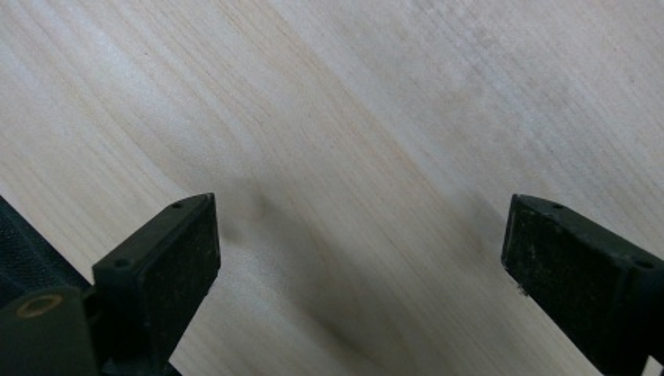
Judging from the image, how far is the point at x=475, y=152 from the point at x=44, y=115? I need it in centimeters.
My estimate is 14.1 cm.
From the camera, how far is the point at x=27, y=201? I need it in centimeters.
Looks like 11.7 cm.
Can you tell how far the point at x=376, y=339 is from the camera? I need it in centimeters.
11.9 cm, roughly.
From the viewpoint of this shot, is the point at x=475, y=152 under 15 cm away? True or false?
true
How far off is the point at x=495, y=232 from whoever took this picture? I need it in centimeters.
That's 11.1 cm.
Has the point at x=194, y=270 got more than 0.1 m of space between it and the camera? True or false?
false
